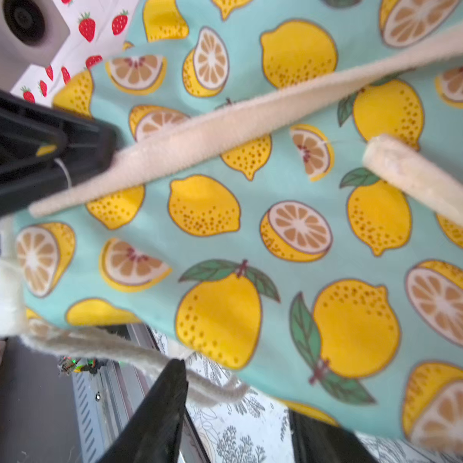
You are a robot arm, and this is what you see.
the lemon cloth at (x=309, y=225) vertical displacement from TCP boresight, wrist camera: 2 inches up
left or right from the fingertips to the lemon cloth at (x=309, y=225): Right
